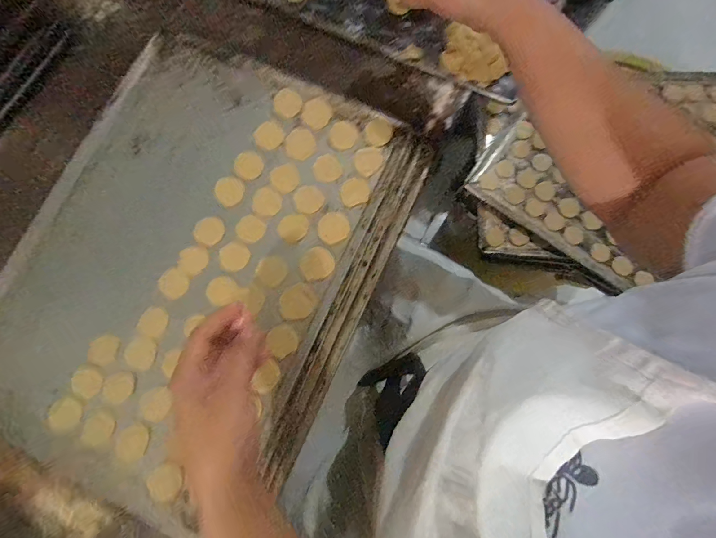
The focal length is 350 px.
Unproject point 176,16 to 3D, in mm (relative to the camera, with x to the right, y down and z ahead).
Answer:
(-226, -313, 438)

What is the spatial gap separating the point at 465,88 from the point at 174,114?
0.341 m

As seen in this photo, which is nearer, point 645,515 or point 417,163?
point 645,515

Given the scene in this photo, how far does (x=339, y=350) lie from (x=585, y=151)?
29.0 cm

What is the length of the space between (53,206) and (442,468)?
45.2 cm

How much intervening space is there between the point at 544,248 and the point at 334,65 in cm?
41.1

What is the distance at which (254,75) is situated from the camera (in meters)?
0.408

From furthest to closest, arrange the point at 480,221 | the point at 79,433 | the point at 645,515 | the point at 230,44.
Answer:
the point at 480,221 → the point at 230,44 → the point at 79,433 → the point at 645,515

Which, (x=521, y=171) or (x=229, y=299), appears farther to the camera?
(x=521, y=171)

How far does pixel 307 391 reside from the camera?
13.46 inches

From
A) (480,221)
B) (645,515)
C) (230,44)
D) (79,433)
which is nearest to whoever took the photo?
(645,515)

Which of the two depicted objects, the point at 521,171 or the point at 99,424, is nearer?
the point at 99,424

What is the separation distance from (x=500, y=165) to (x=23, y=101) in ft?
2.219

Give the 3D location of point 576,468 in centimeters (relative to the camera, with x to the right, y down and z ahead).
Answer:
(12.0, 10.9, 19.3)

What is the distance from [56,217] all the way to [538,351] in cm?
47.1

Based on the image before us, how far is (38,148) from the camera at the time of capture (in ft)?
1.490

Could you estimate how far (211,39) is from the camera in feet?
1.384

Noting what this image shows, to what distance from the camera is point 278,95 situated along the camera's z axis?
1.314 ft

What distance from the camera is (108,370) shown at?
35.2 cm

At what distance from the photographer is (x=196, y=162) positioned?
39.0cm

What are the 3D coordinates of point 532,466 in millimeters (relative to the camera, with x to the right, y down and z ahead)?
(98, 110, 197)

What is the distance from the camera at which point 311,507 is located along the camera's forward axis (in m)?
0.556

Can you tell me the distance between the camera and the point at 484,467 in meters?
0.194
